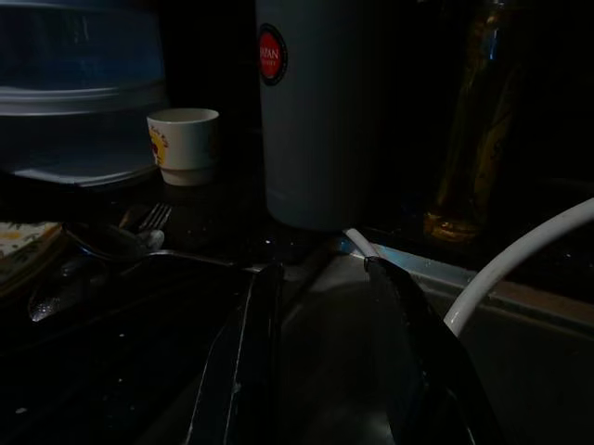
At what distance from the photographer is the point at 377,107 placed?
31.3 cm

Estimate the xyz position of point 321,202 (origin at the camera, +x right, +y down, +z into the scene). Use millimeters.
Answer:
(24, -11, 344)

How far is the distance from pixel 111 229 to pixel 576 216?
1.056 feet

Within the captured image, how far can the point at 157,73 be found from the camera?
17.57 inches

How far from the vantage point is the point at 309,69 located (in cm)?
28.9

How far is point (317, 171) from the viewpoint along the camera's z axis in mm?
330

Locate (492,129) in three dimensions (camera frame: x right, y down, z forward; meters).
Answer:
(0.155, -0.067, 0.291)

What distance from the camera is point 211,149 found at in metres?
0.425

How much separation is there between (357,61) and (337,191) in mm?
110

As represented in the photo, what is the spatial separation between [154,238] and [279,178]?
0.122m

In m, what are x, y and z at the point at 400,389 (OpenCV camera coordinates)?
(0.021, 0.034, 0.073)

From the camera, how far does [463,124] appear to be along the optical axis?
294 millimetres

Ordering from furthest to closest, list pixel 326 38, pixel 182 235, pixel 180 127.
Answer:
1. pixel 180 127
2. pixel 182 235
3. pixel 326 38

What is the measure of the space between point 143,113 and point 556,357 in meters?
0.466

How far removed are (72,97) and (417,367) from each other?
44.4 cm

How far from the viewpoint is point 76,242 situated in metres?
0.283

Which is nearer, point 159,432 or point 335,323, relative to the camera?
point 159,432

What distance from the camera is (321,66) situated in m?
0.286

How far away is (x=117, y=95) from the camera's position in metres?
0.406

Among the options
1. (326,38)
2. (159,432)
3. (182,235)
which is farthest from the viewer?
(182,235)

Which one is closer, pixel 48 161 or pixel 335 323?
pixel 335 323

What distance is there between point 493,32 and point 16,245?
383 mm
